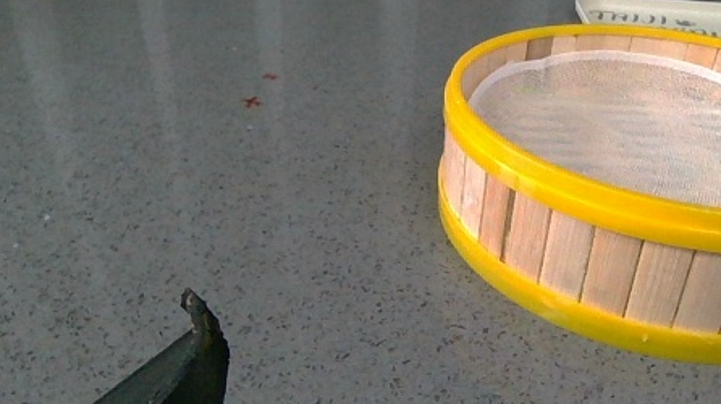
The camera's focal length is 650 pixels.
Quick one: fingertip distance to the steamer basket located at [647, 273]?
153mm
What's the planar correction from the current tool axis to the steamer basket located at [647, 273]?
right by 71mm / down by 71mm
